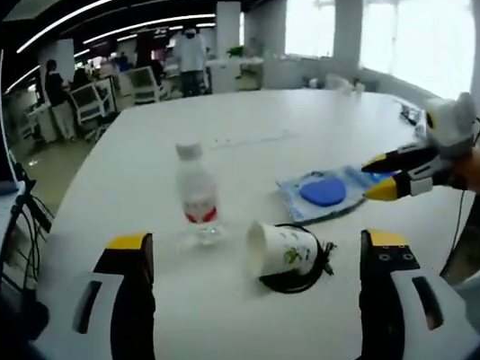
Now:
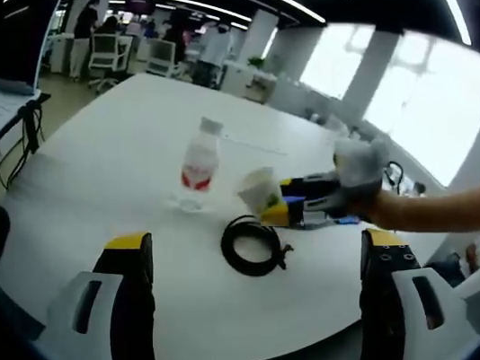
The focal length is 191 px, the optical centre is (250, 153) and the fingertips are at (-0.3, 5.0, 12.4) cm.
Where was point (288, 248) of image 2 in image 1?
[330, 246]
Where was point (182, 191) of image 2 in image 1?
[193, 226]
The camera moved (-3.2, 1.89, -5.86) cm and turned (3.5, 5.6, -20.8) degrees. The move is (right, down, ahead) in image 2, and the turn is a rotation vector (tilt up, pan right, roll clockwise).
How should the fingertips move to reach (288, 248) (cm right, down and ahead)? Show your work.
Match in image 1: (330, 246)
Lens distortion: too large to triangulate
Depth by eye: about 31.1 cm
Right of the camera: about 6.7 cm
Down from the camera: about 17.2 cm
Offset = (right, down, depth) - fingertips = (6.7, 17.2, 31.1) - (-0.3, 5.0, 12.4) = (7.0, 12.2, 18.7) cm
Is that point where the fingertips would close? no
